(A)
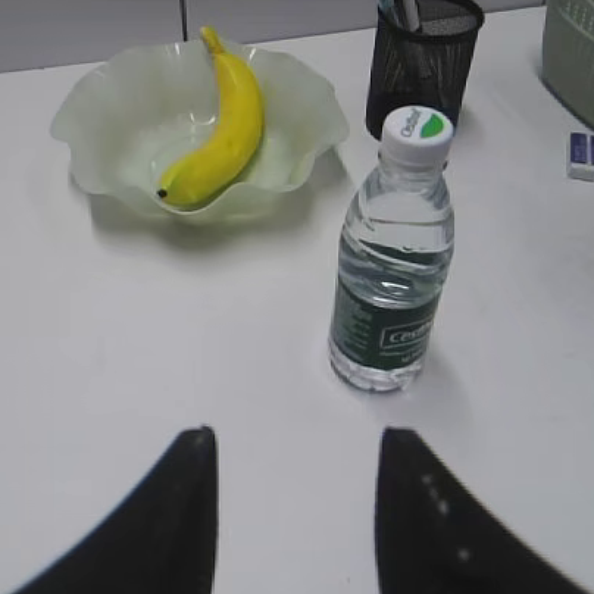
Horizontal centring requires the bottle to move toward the left.
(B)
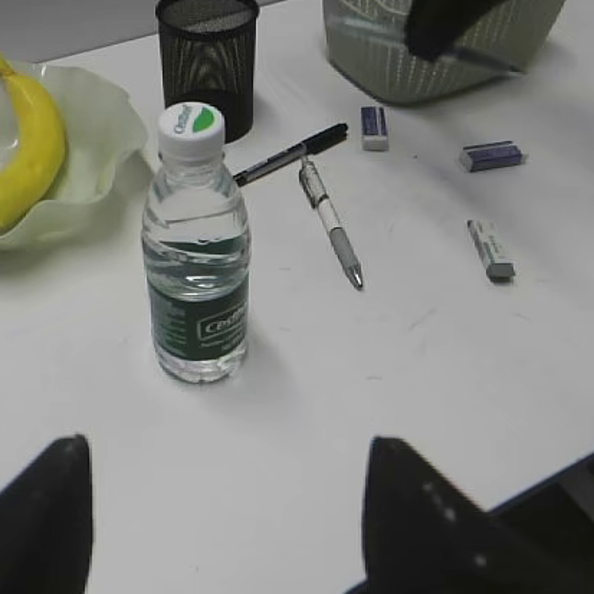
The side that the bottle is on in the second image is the left.
